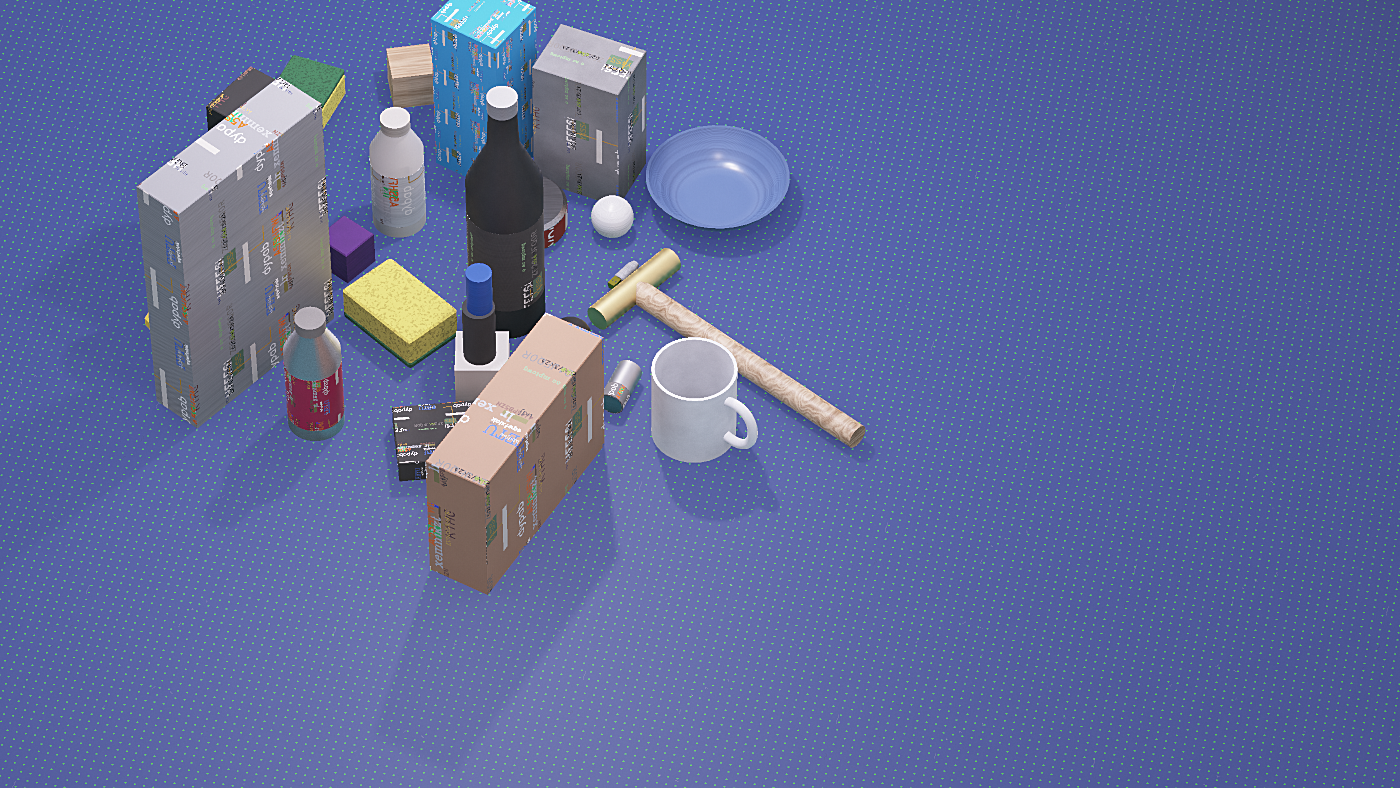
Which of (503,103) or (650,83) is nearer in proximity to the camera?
(503,103)

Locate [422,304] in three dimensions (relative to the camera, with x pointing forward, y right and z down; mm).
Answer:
(5497, -275, -89)

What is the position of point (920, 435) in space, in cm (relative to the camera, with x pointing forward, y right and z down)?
(543.8, 21.6, 4.1)

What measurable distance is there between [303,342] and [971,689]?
2.380ft

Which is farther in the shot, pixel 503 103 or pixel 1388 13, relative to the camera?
pixel 1388 13

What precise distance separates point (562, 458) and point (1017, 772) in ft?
1.789

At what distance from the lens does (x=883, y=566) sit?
5.325 meters

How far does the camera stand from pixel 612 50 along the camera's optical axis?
5.564 metres

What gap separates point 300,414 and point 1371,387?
1055 millimetres

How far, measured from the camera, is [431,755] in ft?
16.950

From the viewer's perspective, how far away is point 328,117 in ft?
18.754

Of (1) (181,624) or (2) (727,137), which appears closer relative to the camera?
(1) (181,624)

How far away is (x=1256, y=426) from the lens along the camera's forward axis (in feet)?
17.881

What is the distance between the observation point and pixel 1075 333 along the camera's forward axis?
5.531 metres

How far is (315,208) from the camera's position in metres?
5.400

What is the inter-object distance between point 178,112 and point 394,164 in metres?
0.309

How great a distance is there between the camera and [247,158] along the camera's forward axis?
5.260m
